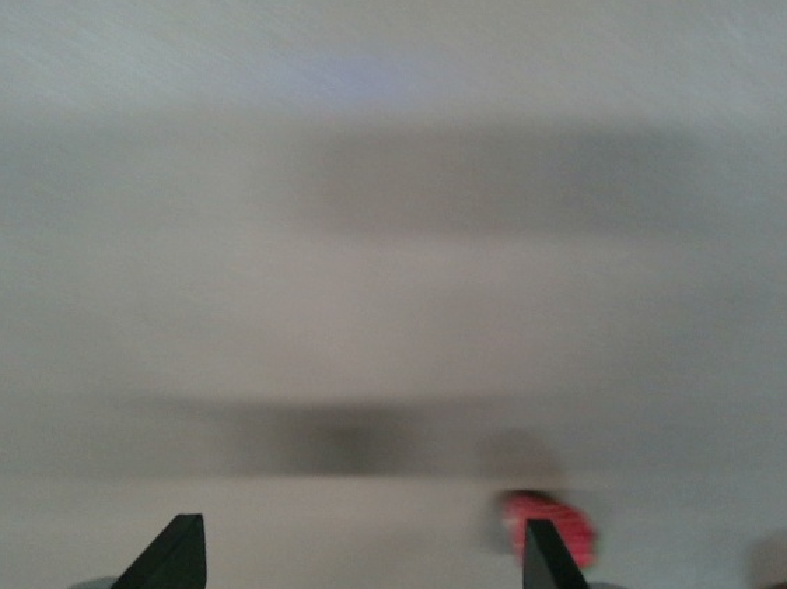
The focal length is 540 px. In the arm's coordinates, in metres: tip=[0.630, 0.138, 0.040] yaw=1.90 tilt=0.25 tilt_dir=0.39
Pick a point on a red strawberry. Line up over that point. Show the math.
Red strawberry: pixel (521, 504)
Spot straight below the gripper: (373, 446)
Error right in the picture ≈ 0.058 m
Error up in the picture ≈ -0.027 m
Picture right, in the arm's axes = (cos(yaw), sin(yaw)) = (cos(1.90), sin(1.90)) = (-0.323, 0.946)
Picture up, in the arm's axes = (-sin(yaw), cos(yaw)) = (-0.946, -0.323)
Move = error right × picture right + error up × picture up = 0.058 × (-0.323, 0.946) + (-0.027) × (-0.946, -0.323) = (0.007, 0.064) m
New position = tip + move = (0.630, 0.138) + (0.007, 0.064) = (0.637, 0.202) m
Length of the move = √(0.007² + 0.064²) = 0.064 m
Lined up to begin with (within 0.02 m)? 0.064 ≥ 0.02, so no
